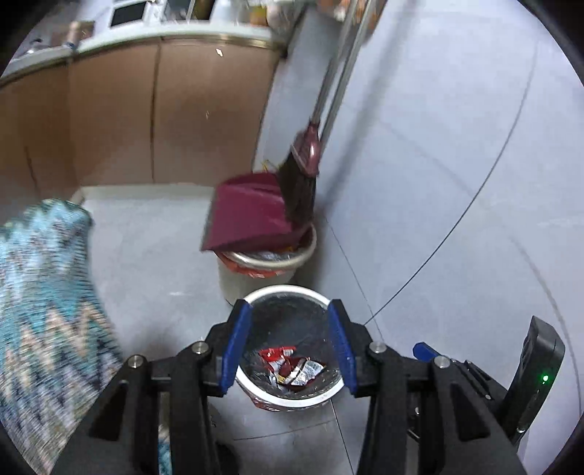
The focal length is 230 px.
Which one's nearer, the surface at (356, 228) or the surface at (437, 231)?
the surface at (437, 231)
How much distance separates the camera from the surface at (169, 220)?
approx. 0.871 m
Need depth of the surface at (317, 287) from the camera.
approx. 0.669 m
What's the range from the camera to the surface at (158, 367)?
approx. 0.066 m
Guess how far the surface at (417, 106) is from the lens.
approx. 0.293 m
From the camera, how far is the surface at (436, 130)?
approx. 0.265 m
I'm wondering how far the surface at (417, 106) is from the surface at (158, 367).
approx. 0.463 m
